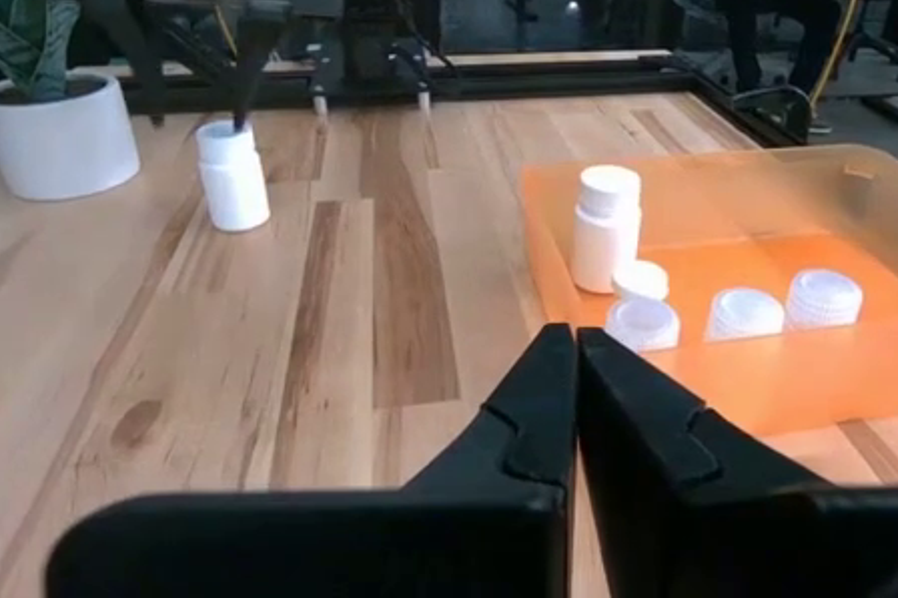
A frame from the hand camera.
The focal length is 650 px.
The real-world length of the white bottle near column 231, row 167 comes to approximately 7.8 cm.
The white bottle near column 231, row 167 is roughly 3.8 cm across.
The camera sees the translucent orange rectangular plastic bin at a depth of 45.9 cm.
